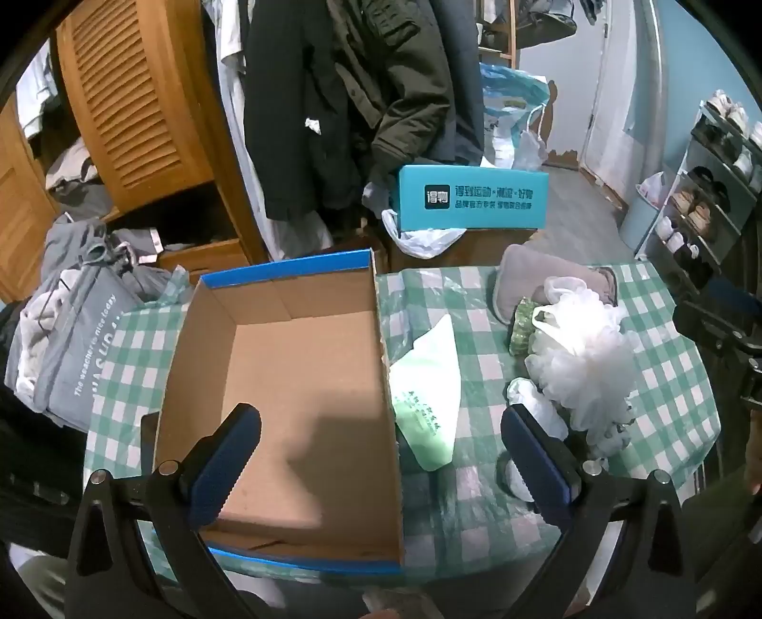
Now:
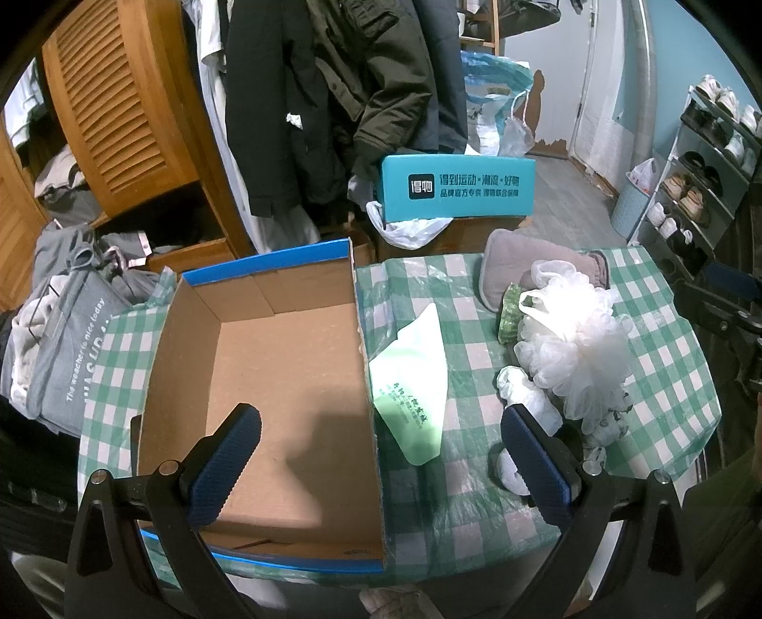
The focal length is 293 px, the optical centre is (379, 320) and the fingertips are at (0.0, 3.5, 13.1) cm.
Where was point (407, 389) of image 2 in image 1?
[422, 397]
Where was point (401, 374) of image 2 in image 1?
[416, 383]
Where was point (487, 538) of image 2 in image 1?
[494, 541]
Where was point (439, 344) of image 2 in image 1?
[453, 354]
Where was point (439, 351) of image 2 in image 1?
[453, 361]
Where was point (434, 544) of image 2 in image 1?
[443, 546]
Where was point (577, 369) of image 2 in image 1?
[586, 383]
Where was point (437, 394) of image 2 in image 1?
[450, 403]
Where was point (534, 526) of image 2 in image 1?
[538, 531]
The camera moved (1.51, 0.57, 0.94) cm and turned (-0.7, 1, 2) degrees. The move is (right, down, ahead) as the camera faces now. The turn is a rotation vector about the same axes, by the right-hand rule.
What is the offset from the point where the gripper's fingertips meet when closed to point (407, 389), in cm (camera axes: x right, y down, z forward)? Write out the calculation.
Same point in image 1: (422, 397)
Lens distortion: too large to triangulate
Depth ~ 30.1 cm
Right of the camera = (x - centre x) * depth / focal length = (407 - 379) * 30.1 / 293 = 2.9 cm
Down from the camera = (y - centre y) * depth / focal length = (389 - 320) * 30.1 / 293 = 7.1 cm
Offset = (right, down, depth) - fingertips = (2.9, 7.1, 30.1) - (0.0, 3.5, 13.1) = (2.9, 3.6, 17.0) cm
Would the fingertips close on that exact spot? no
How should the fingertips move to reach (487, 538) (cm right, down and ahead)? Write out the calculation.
Same point in image 1: (494, 541)
Lens distortion: too large to triangulate
Depth ~ 21.4 cm
Right of the camera ~ 10.7 cm
Down from the camera ~ 21.4 cm
Offset = (right, down, depth) - fingertips = (10.7, 21.4, 21.4) - (0.0, 3.5, 13.1) = (10.7, 17.9, 8.3) cm
Would the fingertips close on that exact spot? no
